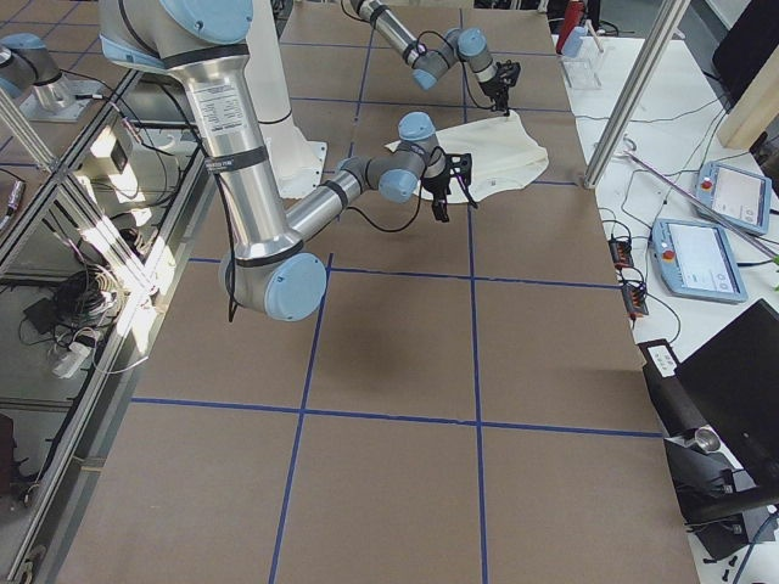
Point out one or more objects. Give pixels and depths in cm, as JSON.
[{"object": "aluminium frame post", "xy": [670, 21], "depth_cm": 101.1}, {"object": "black stand with metal cup", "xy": [724, 514], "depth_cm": 95.4}, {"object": "pink metal rod", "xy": [702, 202], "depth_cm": 150.2}, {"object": "wooden board", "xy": [756, 111], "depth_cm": 159.1}, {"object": "black monitor panel", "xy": [733, 374], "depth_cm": 86.1}, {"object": "white wire rack", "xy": [582, 69], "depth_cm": 200.9}]
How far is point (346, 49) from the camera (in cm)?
194.5
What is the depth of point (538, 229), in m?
1.343
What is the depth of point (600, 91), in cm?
193.6
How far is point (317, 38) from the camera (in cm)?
197.6
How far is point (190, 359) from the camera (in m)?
1.092
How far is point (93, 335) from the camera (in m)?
1.896
